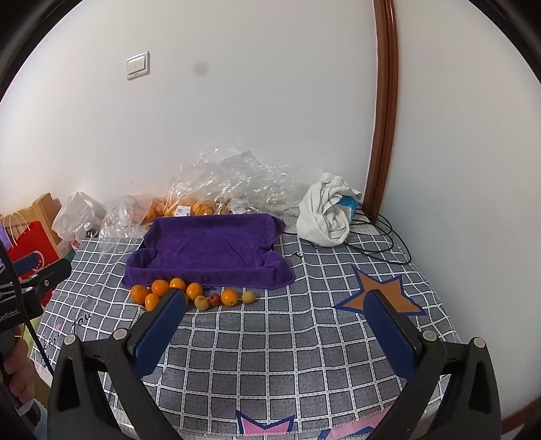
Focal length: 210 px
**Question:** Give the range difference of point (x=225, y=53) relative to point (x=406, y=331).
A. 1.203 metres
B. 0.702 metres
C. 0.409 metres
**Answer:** C.

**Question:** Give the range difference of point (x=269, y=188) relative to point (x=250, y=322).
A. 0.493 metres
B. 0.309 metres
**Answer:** B.

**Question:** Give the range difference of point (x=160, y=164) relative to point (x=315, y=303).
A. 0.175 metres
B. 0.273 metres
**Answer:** B.

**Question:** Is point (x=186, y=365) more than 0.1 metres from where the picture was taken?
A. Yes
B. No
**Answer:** A.

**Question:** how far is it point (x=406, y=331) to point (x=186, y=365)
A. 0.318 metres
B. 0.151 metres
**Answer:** A.

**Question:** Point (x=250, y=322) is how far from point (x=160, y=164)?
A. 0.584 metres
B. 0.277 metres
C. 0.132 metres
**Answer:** A.

